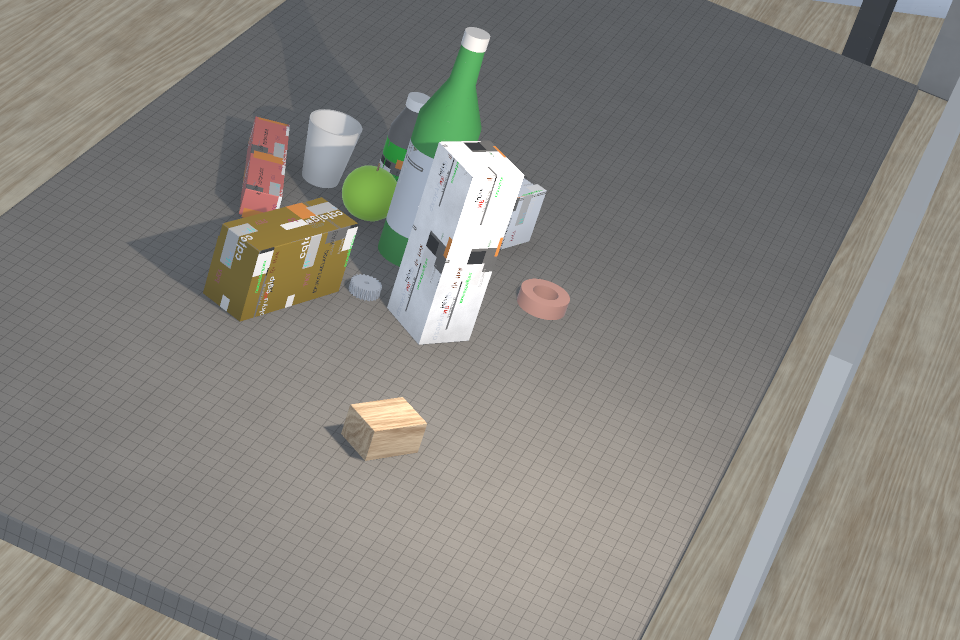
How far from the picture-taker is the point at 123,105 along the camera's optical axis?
14.452 ft

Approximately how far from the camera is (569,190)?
10.632 feet

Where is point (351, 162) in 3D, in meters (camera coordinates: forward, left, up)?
(3.130, 0.163, 0.200)

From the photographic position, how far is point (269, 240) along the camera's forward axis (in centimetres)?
270.9

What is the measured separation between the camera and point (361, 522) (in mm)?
2473

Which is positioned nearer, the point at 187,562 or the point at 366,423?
the point at 187,562

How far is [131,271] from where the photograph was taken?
275.4 centimetres

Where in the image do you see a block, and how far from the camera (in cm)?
(383, 428), 255.7 cm

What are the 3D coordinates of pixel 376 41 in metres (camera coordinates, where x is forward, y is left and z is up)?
(3.465, 0.146, 0.392)

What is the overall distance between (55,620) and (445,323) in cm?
72.7

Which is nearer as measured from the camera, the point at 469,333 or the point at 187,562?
the point at 187,562

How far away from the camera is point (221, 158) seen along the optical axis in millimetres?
3040

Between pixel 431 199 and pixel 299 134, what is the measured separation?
44.8cm

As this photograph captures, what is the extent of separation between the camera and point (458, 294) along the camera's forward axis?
2.782m

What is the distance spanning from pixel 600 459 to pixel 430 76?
891 mm

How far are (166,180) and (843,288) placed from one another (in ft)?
6.449

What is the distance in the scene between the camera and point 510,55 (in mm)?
3557

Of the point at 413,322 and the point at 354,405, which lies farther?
the point at 413,322
